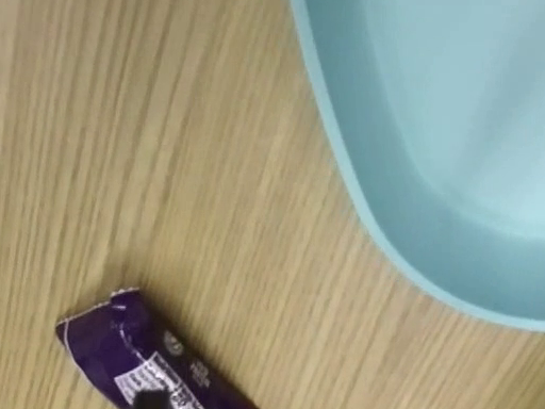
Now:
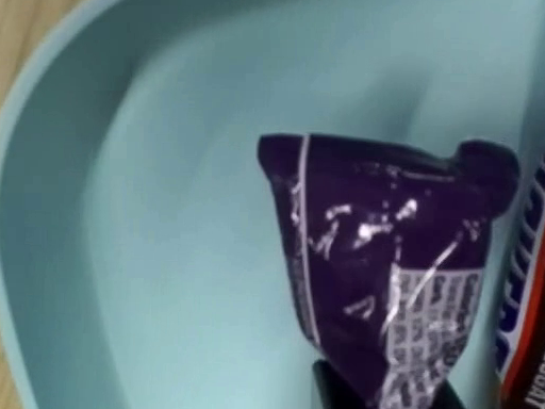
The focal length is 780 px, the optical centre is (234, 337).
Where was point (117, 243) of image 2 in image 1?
out of view
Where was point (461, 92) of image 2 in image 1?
out of view
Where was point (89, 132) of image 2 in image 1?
out of view
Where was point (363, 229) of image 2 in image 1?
out of view
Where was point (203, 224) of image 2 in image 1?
out of view
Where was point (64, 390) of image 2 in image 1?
[341, 59]
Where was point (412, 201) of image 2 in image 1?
out of view
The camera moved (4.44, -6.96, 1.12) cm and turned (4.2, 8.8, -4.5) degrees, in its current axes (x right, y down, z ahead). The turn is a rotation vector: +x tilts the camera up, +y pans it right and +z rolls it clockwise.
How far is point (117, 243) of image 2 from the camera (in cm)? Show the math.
Match in image 1: out of view, so can't triangulate
Depth by eye ~ 20.4 cm
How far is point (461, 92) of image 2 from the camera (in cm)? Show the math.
Match in image 1: out of view, so can't triangulate
Depth by eye ~ 18.1 cm
